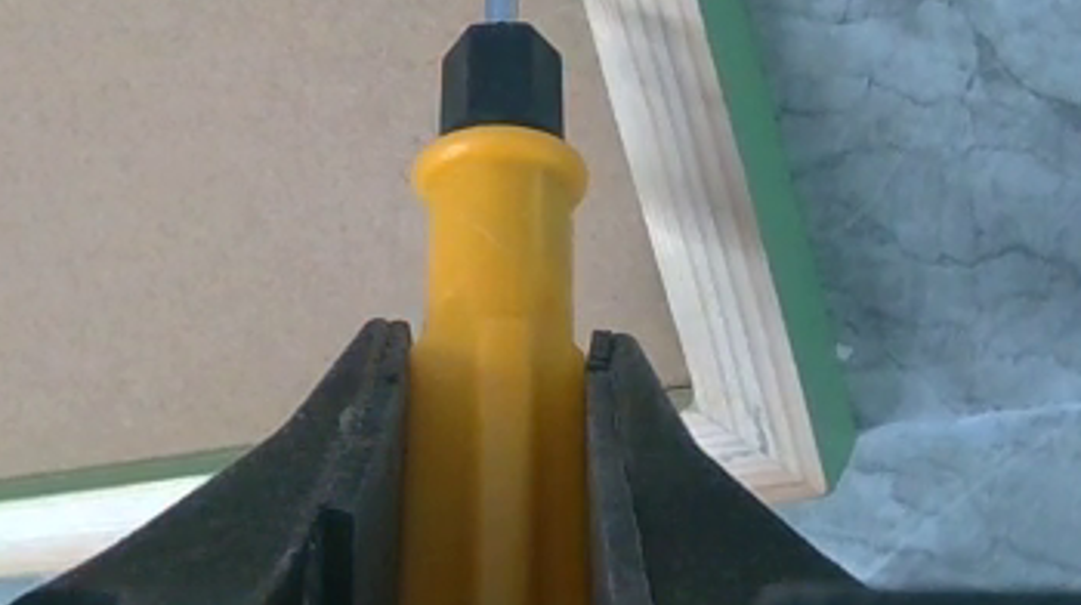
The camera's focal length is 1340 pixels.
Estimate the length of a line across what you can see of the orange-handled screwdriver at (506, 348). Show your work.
Real span ≈ 1.6 cm
Opposite edges: (412, 348), (579, 348)
Span in the image = 579 − 412 = 167 px
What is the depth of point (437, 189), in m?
0.144
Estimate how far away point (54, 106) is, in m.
0.224
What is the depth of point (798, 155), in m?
0.189
